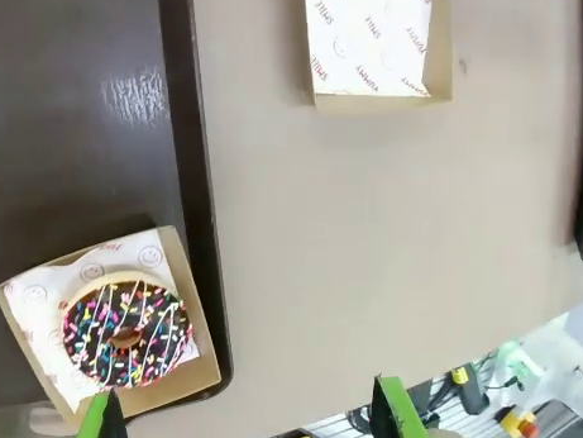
How far away does the spot at 278,405 sit from the point where this was shot? (Unit: cm) Roughly is fine. -> About 43 cm.
How far is the drizzled donut at 127,331 from where the picture was taken? (Unit: cm) Roughly is fine. -> About 29 cm.
What's the 3D distance the empty box at 371,18 to the drizzled donut at 127,331? (Unit: cm) Roughly is fine. -> About 30 cm.
Camera-to-empty box at 371,18 range? (Unit: cm) Roughly is fine. -> About 34 cm.
Report the point-to-point distance between the spot at 39,400 and the spot at 73,203. (Unit: cm) Roughly is fine. -> About 18 cm.
Pick the farther one: the spot at 73,203 or the spot at 17,87. -> The spot at 73,203.
How far into the scene is the spot at 39,400, counting from the camera? (Unit: cm) Roughly is fine. -> About 33 cm.
